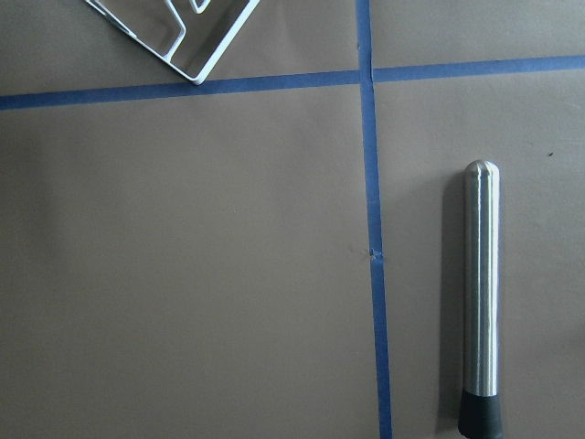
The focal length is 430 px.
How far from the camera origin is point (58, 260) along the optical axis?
0.313m

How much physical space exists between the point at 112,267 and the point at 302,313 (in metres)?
0.145

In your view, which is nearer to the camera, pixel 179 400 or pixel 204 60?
pixel 204 60

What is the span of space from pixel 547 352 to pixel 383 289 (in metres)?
0.141

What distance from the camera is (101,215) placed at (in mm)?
311

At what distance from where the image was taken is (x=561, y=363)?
333mm

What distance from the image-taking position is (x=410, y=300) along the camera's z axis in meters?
0.325

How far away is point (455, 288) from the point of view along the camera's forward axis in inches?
12.79

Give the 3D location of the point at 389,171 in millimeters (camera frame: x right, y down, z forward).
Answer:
(72, -37, 315)

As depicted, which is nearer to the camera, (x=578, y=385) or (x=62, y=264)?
(x=62, y=264)

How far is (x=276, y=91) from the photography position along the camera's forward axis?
1.010ft

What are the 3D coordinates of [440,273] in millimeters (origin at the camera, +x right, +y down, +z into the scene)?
(112, 39, 324)

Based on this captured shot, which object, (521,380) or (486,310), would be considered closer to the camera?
(486,310)

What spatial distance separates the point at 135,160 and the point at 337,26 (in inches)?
6.87

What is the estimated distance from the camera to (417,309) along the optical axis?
32.6 cm

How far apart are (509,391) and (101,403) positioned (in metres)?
0.318

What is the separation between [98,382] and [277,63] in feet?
0.897

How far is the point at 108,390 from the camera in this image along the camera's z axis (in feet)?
1.061

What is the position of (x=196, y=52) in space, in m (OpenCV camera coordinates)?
(-0.069, -0.120, 0.302)

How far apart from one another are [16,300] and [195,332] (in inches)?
5.27

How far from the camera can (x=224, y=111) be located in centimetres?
30.8
